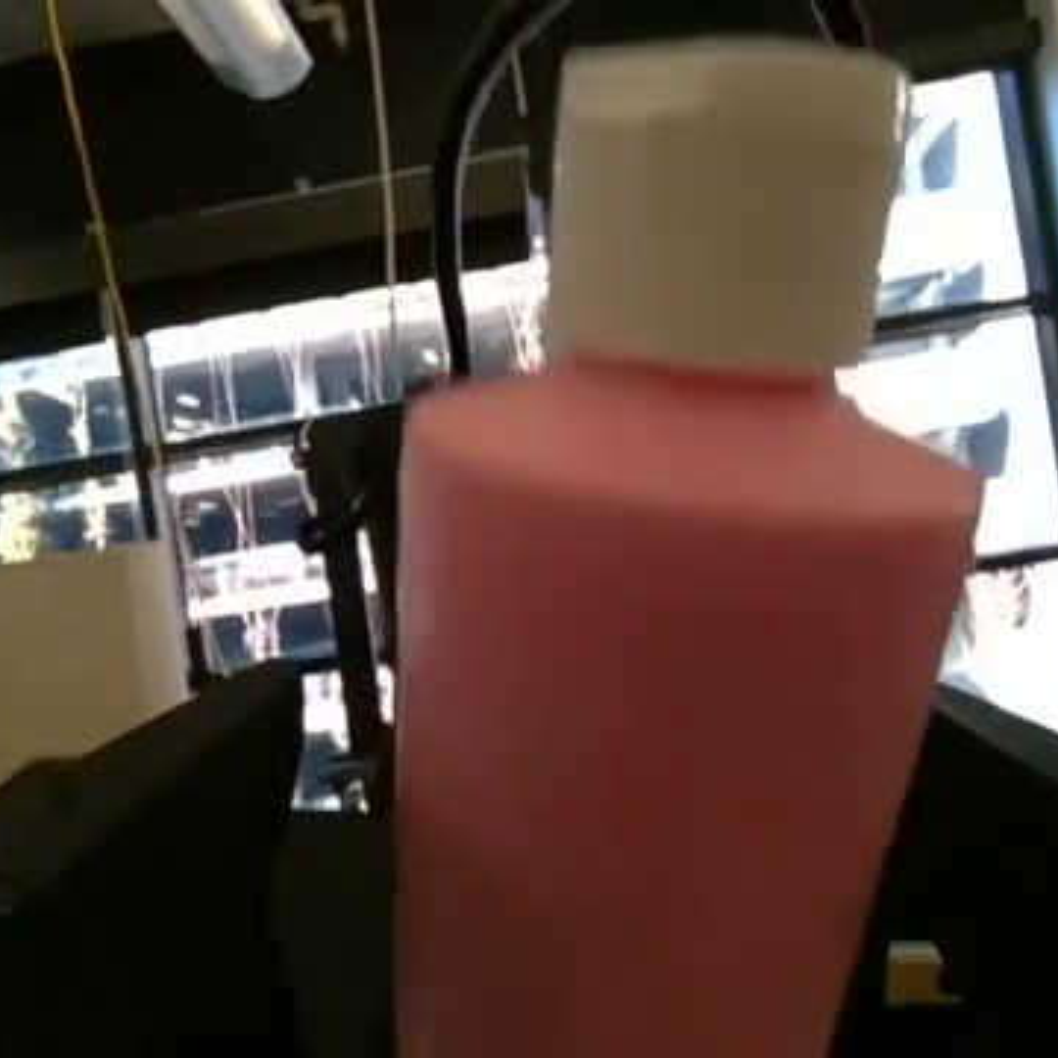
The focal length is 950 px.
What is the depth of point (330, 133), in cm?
306.5
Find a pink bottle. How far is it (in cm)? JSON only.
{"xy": [689, 542], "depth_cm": 6.4}
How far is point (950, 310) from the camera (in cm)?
315.3
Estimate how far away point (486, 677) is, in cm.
7.3
